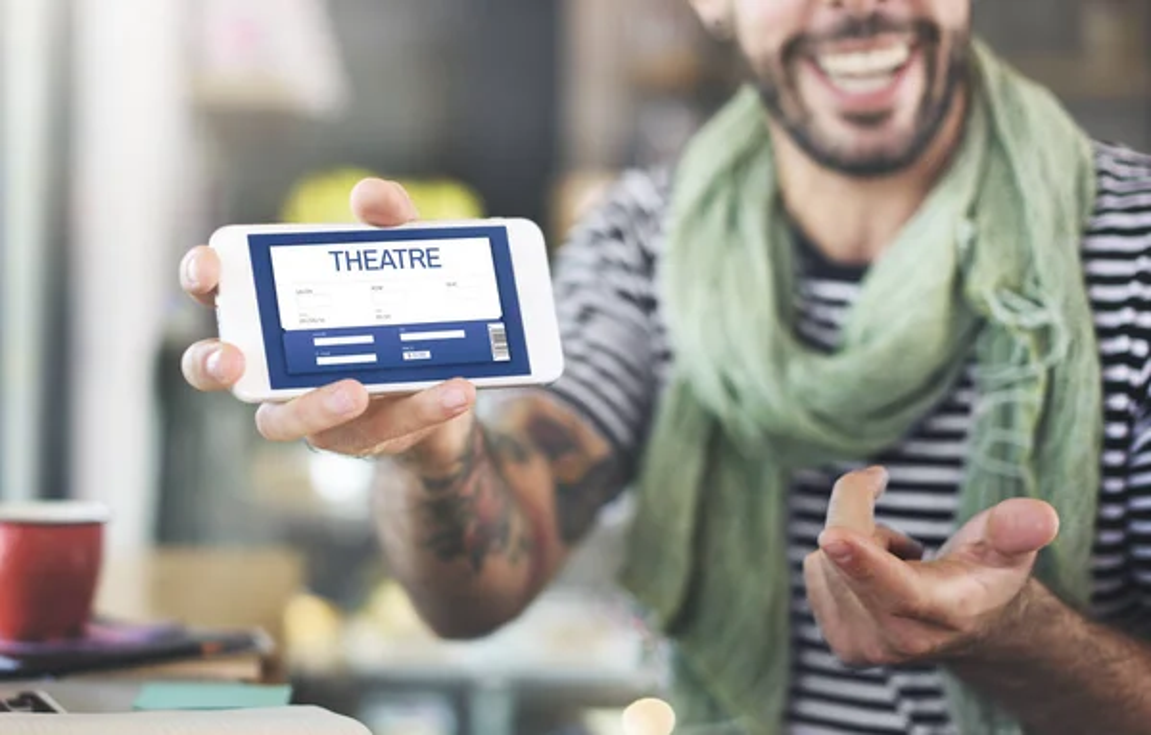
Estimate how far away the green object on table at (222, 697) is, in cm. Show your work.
Edge pixels: (136, 696), (291, 694)
True size: about 7.7 cm
Apparent size = sqrt((291 - 136)^2 + (696 - 694)^2) = 155 px
Focal length: about 1600 px
Depth = focal length * true size / apparent size = 1600 * 7.7 / 155 = 79.5 cm
